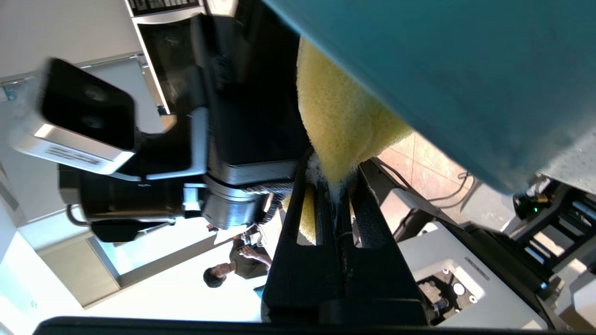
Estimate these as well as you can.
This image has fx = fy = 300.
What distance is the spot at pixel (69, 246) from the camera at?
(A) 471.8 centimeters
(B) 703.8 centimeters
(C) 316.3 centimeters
(C)
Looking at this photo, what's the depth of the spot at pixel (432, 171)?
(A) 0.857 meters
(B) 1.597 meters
(B)
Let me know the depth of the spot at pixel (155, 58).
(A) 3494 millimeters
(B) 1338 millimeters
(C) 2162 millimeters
(B)
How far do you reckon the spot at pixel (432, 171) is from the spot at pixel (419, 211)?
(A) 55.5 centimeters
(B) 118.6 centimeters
(B)
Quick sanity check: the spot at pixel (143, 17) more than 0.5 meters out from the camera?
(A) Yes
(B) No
(A)
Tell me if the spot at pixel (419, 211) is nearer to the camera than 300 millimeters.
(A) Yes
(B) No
(B)
